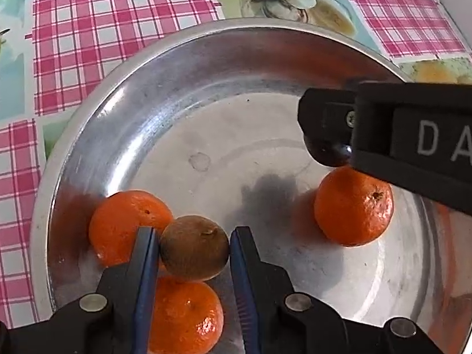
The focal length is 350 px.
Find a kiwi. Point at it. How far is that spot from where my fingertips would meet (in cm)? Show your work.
Where the fingertips would meet: pixel (190, 239), depth: about 13.1 cm
Kiwi: pixel (193, 243), depth: about 11.7 cm
Forward = object depth - fingertip depth = 11.7 - 13.1 = -1.4 cm
Right of the fingertips: about 0.1 cm
Down from the fingertips: about -0.2 cm
Total distance = sqrt(forward^2 + right^2 + down^2) = sqrt((-1.4)^2 + 0.1^2 + (-0.2)^2) = 1.4 cm
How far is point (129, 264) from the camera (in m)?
0.096
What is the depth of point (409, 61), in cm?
22.9
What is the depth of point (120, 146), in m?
0.168
